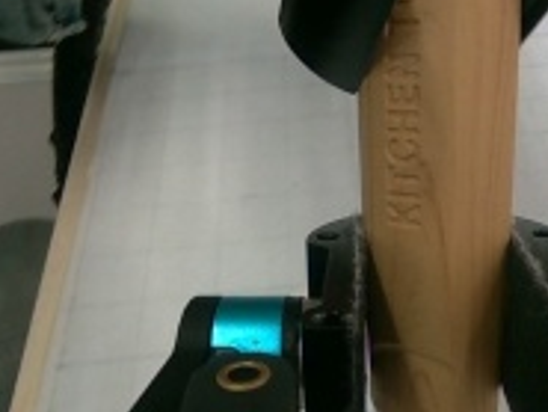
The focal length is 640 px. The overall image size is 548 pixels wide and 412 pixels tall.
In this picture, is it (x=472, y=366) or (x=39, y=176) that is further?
(x=39, y=176)

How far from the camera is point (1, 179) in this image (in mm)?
1249

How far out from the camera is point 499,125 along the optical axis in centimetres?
8.2

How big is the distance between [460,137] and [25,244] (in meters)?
0.295

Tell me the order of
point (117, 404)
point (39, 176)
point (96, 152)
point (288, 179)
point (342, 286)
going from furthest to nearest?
point (39, 176)
point (96, 152)
point (288, 179)
point (117, 404)
point (342, 286)

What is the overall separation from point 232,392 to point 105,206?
0.187 metres

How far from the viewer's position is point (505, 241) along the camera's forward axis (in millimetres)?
87

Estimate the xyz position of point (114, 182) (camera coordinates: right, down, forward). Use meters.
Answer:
(-0.058, -0.008, 0.252)

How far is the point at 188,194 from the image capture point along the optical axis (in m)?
0.242

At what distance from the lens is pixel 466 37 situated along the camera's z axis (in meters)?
0.077

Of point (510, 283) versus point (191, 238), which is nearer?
point (510, 283)

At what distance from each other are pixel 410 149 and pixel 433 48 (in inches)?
0.52

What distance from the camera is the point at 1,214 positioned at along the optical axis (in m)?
1.185

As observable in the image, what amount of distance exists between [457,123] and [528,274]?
2.2cm

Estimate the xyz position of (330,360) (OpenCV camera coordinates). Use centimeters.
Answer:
(0.7, 1.8, 7.5)

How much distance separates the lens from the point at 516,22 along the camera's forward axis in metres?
0.076

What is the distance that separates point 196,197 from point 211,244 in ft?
0.076

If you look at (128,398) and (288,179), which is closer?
(128,398)

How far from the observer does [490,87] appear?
0.080 m

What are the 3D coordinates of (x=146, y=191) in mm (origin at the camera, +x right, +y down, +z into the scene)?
(-46, -5, 246)

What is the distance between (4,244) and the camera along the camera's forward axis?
0.339m

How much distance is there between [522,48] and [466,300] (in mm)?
218

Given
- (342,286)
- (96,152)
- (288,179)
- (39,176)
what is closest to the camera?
(342,286)
